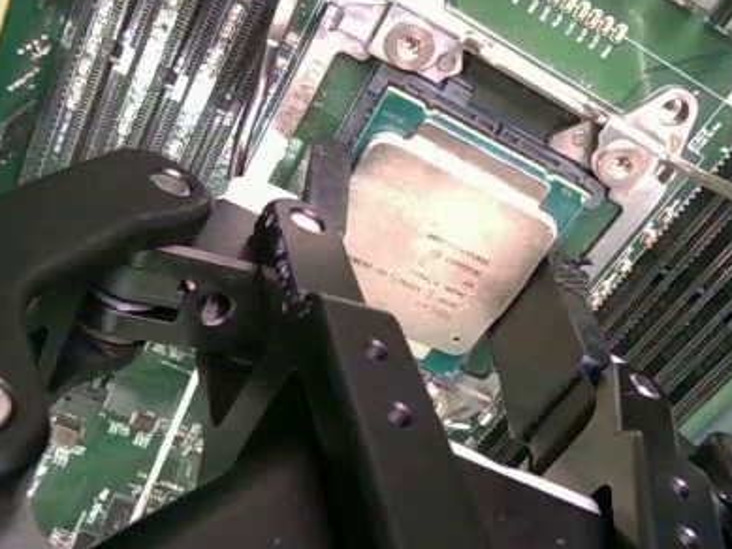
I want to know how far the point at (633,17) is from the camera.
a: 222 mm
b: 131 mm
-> b
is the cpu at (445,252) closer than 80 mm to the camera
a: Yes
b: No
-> b
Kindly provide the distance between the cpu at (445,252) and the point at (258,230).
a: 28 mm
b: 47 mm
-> b
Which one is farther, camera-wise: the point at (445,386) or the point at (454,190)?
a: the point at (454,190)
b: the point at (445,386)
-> b
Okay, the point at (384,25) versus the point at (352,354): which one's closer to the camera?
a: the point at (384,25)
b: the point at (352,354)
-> b
